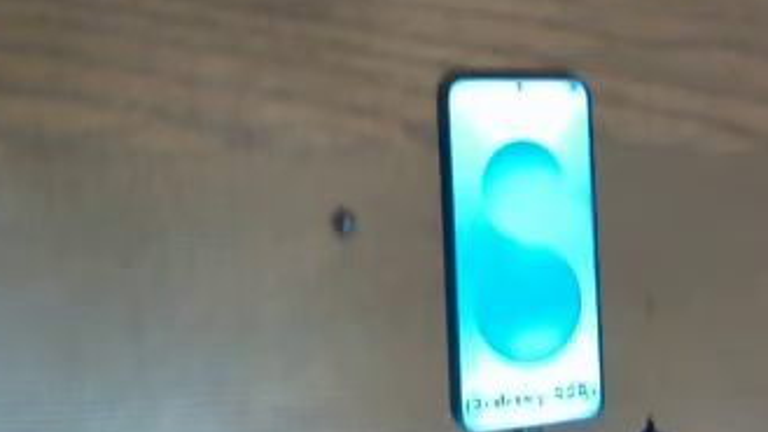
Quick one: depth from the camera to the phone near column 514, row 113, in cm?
Roughly 34.4 centimeters.
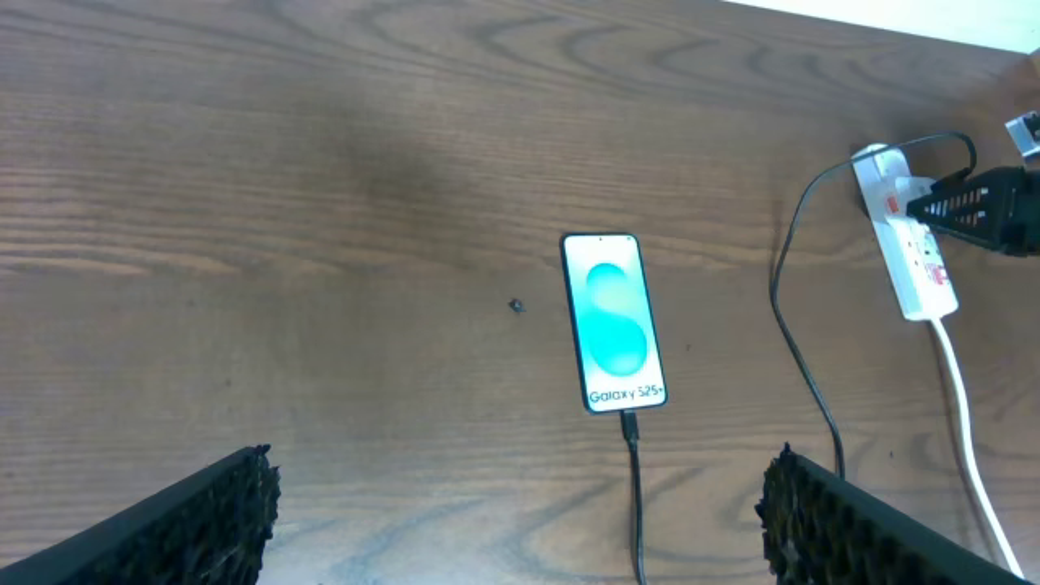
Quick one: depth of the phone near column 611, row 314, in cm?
Roughly 46.7 centimeters.
